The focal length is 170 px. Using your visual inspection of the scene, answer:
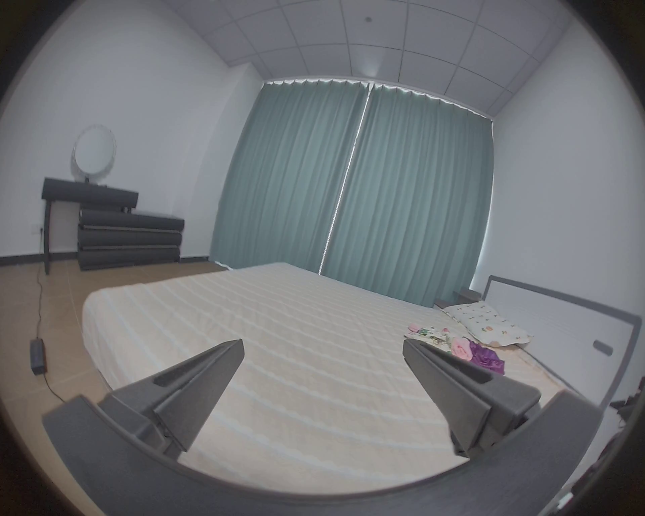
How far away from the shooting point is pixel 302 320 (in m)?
0.67

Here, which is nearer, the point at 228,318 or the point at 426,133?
the point at 228,318

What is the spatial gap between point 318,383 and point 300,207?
72.18 inches

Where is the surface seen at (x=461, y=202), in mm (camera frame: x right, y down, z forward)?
(1539, -619, 1557)

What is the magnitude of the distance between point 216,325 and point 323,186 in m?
1.77

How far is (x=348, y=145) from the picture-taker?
69.74 inches

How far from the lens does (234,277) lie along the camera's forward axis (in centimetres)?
88.9

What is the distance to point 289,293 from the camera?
913 mm

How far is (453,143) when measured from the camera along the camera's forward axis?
58.98 inches

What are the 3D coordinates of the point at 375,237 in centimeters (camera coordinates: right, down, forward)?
(57.0, -22.8, 180.3)

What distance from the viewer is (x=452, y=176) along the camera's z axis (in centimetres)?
155.1

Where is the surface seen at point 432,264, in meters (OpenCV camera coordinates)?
(1.194, 0.069, 1.688)

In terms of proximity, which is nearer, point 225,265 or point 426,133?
point 426,133

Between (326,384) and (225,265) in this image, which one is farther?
(225,265)

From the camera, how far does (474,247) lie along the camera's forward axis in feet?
5.12

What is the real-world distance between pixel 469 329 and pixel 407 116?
2277 millimetres

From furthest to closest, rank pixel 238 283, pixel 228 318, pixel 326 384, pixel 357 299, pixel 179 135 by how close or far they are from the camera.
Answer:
pixel 179 135 > pixel 357 299 > pixel 238 283 > pixel 228 318 > pixel 326 384

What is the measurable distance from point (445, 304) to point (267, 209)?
2289 millimetres

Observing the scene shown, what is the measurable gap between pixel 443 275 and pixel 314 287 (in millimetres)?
1482

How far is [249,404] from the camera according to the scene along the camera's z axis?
0.26 meters

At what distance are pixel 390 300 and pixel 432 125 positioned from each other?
207.4 centimetres

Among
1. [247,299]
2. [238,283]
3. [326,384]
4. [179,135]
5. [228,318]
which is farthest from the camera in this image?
[179,135]

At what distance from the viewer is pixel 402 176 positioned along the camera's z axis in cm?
167.8
